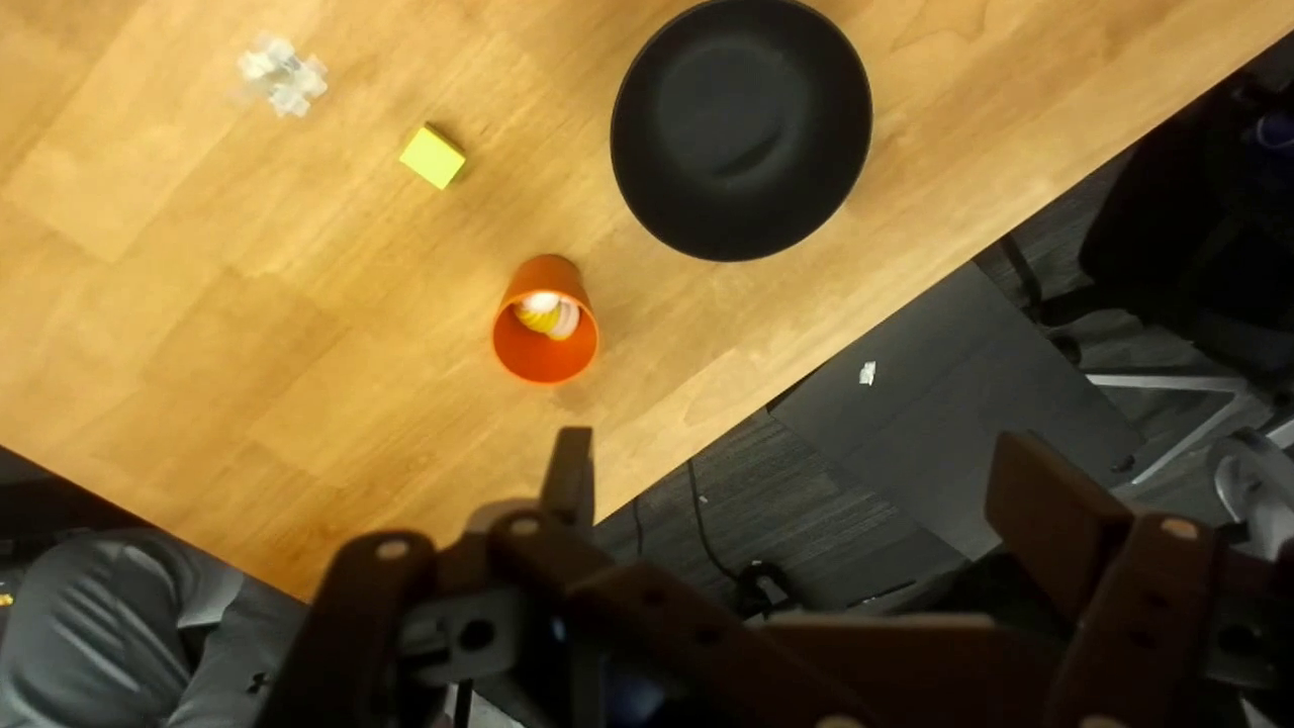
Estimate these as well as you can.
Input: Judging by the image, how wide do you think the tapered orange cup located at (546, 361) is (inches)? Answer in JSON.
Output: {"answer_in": 3.1}
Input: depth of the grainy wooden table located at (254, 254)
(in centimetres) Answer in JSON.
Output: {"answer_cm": 55.7}
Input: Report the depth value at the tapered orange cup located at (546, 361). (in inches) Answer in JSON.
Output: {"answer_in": 22.0}
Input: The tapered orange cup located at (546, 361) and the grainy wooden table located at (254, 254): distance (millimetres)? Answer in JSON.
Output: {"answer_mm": 233}
